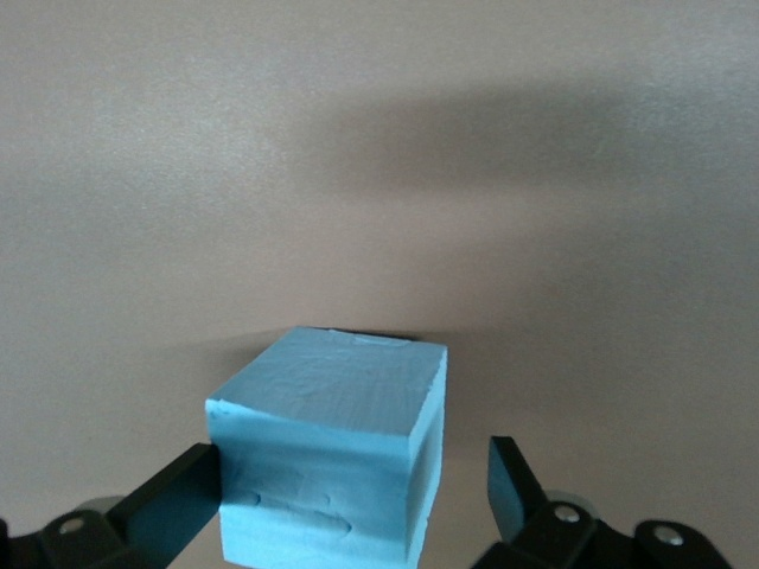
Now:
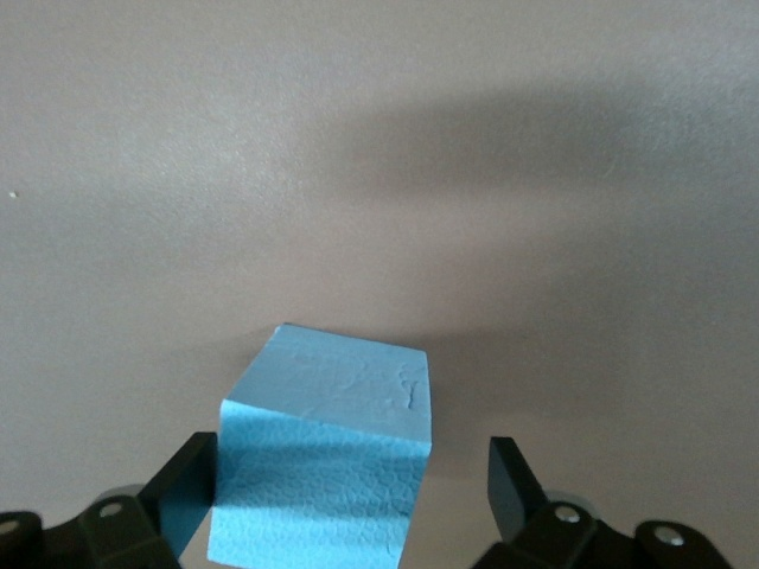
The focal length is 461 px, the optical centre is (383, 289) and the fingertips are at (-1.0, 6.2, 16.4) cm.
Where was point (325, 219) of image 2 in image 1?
[323, 214]
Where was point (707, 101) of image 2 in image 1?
[697, 84]
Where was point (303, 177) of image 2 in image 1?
[296, 170]
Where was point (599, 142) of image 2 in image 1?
[590, 141]
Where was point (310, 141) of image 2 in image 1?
[301, 132]
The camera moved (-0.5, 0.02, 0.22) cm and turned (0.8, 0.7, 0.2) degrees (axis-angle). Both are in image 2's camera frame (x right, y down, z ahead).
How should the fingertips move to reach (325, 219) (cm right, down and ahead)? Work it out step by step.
Match in image 1: (323, 214)
Lens distortion: small
Corrected for the turn = (323, 214) rotated by (-0.8, -0.7, -0.2) degrees = (317, 221)
Parallax in x = 317 - 325 = -8 px, too small to triangulate
Depth: about 16.5 cm
Right of the camera = (x - centre x) * depth / focal length = (325 - 383) * 16.5 / 461 = -2.1 cm
Down from the camera = (y - centre y) * depth / focal length = (219 - 289) * 16.5 / 461 = -2.5 cm
Offset = (right, down, depth) - fingertips = (-2.1, -2.5, 16.5) - (-1.0, 6.2, 16.4) = (-1.1, -8.7, 0.1) cm
Would closing now pinch that exact spot? no
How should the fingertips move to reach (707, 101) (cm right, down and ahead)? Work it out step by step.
Match in image 1: (697, 84)
Lens distortion: small
Corrected for the turn = (697, 84) rotated by (-0.8, -0.7, -0.2) degrees = (686, 92)
Parallax in x = 686 - 707 = -21 px
Pixels from centre = 686 - 383 = 303 px
Depth = (focal length * move right - pixels from centre * move ahead) / parallax = (461 * (-0.5) - 303 * 0.22) / (-21) = (-230.5 - 66.66) / (-21) = -297.16 / (-21) = 14.2 cm
Right of the camera = (x - centre x) * depth / focal length = (707 - 383) * 14.2 / 461 = 10.0 cm
Down from the camera = (y - centre y) * depth / focal length = (101 - 289) * 14.2 / 461 = -5.8 cm
Offset = (right, down, depth) - fingertips = (10.0, -5.8, 14.2) - (-1.0, 6.2, 16.4) = (11.0, -12.0, -2.2) cm
Would closing now pinch that exact spot? no
